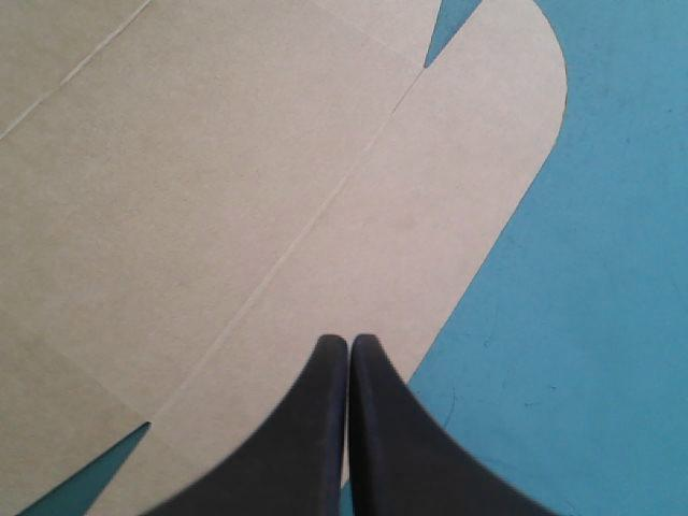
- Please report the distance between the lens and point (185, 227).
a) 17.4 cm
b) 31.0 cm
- b
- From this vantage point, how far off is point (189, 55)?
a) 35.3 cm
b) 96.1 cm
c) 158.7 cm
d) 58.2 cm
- a
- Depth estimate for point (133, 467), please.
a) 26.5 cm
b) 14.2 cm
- a
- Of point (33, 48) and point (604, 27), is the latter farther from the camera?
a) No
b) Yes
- b
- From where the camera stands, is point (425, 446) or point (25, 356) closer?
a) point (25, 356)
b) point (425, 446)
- b
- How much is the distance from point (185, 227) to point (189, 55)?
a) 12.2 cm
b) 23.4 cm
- a
